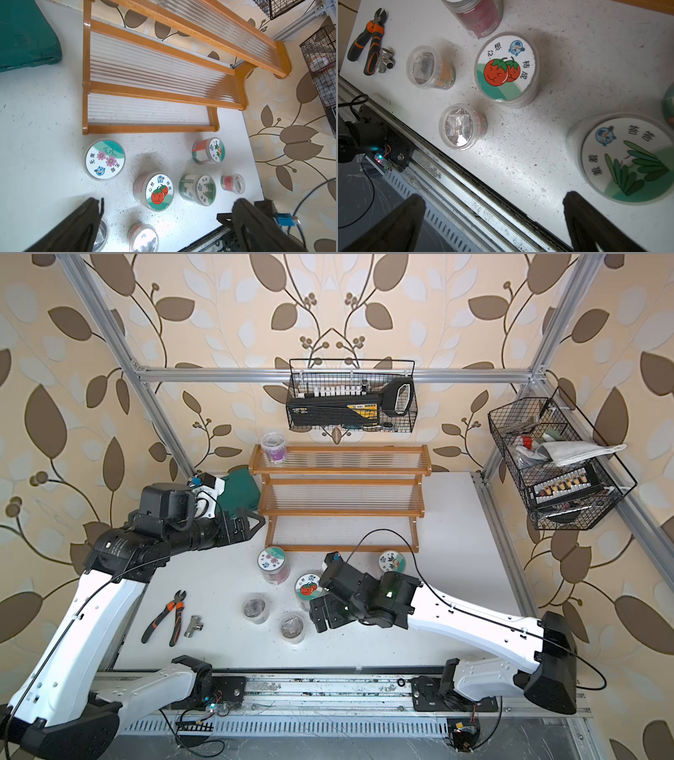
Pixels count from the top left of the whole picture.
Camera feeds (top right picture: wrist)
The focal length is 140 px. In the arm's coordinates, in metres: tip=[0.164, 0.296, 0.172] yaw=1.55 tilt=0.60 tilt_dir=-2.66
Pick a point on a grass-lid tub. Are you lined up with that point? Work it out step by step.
Grass-lid tub: pixel (630, 158)
Spot straight below the gripper: (521, 156)
Error right in the image ≈ 0.113 m
Error up in the image ≈ 0.018 m
Image right, in the arm's axes = (cos(yaw), sin(yaw)) = (cos(1.55), sin(1.55)) = (0.021, 1.000)
Image up, in the arm's axes = (-sin(yaw), cos(yaw)) = (-1.000, 0.021)
Move = error right × image right + error up × image up = 0.113 × (0.021, 1.000) + 0.018 × (-1.000, 0.021) = (-0.016, 0.113) m
Goal = tip + move = (0.164, 0.296) + (-0.016, 0.113) = (0.148, 0.409) m
Length of the move = √((-0.016)² + 0.113²) = 0.114 m
Lined up (within 0.02 m)? 0.114 ≥ 0.02, so no
